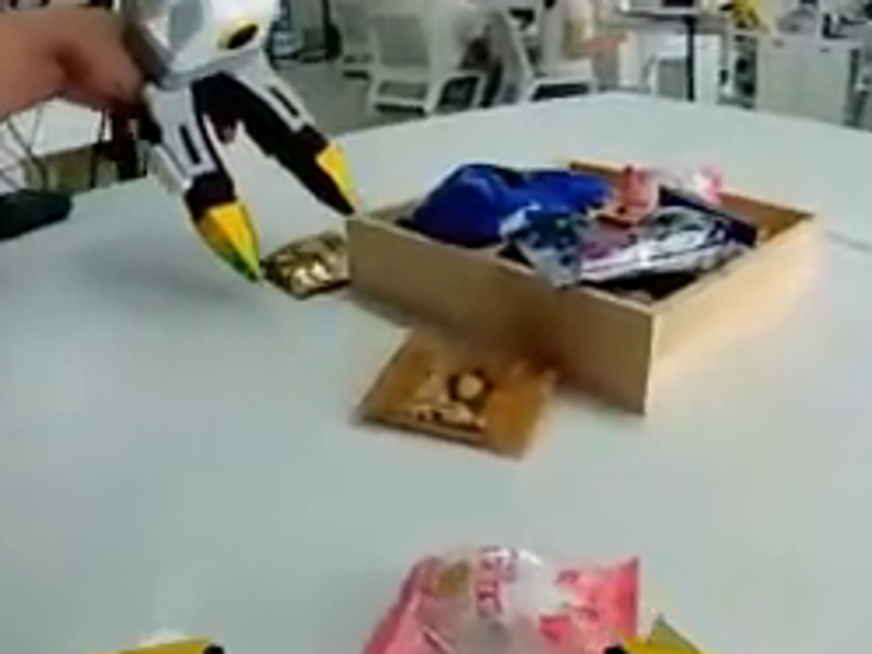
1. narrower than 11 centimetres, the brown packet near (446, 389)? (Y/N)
Y.
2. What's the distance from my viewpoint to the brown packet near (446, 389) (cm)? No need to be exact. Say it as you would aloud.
Thirty centimetres.
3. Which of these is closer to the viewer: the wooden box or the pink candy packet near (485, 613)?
The pink candy packet.
